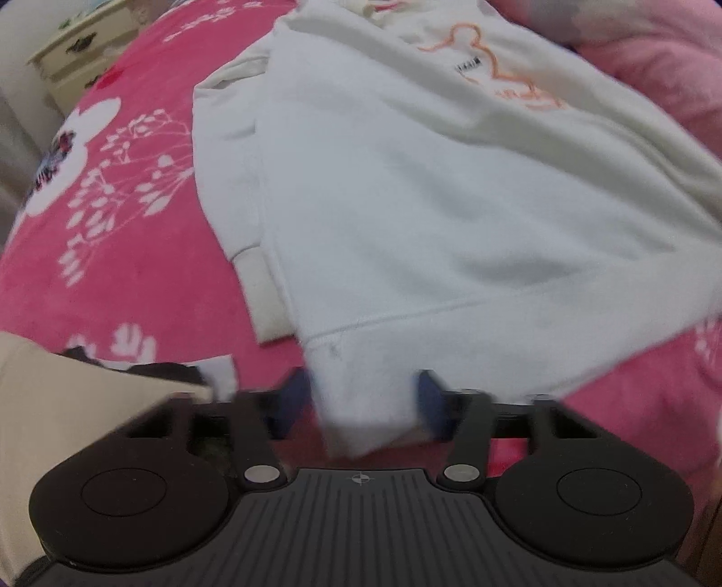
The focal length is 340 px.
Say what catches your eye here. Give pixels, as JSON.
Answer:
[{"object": "white sweatshirt", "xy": [406, 190]}, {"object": "beige sleeve", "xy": [68, 407]}]

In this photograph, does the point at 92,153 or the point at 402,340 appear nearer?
the point at 402,340

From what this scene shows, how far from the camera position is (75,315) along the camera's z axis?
6.85 inches

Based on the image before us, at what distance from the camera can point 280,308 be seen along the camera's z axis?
172mm

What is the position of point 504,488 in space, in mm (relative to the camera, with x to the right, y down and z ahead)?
(27, 36, 54)

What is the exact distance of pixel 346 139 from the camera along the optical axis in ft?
0.62

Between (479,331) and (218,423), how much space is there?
112 millimetres

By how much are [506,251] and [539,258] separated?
1.9 centimetres

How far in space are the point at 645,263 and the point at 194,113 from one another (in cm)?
37.1

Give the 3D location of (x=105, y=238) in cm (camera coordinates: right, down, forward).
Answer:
(-19.4, -4.6, 19.8)

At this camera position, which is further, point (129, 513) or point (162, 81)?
point (162, 81)

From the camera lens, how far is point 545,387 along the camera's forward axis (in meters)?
0.14

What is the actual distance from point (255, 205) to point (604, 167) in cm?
23.7

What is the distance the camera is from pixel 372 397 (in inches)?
5.34

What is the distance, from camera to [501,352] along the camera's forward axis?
0.14 meters

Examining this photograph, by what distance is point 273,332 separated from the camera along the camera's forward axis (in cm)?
17.1

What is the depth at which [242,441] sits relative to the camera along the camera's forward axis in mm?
70

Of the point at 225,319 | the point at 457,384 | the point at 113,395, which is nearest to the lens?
the point at 113,395
